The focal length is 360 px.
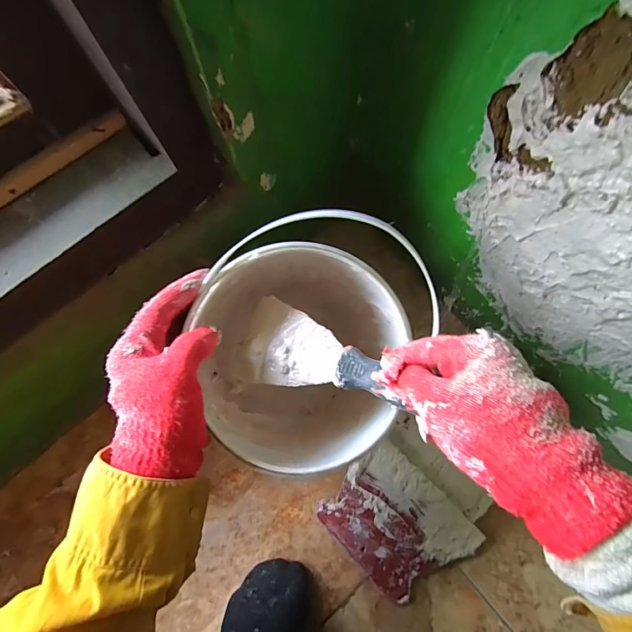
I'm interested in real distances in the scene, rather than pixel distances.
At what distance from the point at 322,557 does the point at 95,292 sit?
0.386m

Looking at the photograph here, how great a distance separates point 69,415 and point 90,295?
20.7cm

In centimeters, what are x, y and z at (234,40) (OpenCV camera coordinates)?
(-5.1, -17.5, 23.0)

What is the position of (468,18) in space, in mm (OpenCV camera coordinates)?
(105, -204, 249)

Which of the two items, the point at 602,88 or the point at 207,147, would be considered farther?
the point at 207,147

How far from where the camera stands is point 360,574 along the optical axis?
42.5 cm

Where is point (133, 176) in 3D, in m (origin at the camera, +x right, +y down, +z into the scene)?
(-0.154, -0.118, 0.306)

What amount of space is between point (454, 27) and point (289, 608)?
55.4 cm

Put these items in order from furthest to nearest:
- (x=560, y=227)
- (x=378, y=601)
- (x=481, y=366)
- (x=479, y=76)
(x=378, y=601), (x=560, y=227), (x=479, y=76), (x=481, y=366)

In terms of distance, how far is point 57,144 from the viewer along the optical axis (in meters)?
0.297

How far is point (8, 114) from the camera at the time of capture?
10.46 inches

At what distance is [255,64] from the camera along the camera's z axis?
0.253 meters

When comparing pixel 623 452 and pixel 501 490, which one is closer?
pixel 501 490

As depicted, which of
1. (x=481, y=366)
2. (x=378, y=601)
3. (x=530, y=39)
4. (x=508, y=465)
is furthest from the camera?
(x=378, y=601)

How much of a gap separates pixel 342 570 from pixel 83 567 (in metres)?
0.304

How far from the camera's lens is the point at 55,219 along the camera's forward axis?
0.295 m

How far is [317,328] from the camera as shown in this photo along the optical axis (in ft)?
0.969

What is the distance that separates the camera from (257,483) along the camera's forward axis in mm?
452

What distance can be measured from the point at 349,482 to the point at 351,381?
0.226 m

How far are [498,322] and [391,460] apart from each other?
0.214 meters

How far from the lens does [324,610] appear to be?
1.363 feet

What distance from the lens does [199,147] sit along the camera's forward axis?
300 millimetres

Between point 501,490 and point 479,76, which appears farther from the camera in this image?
point 479,76
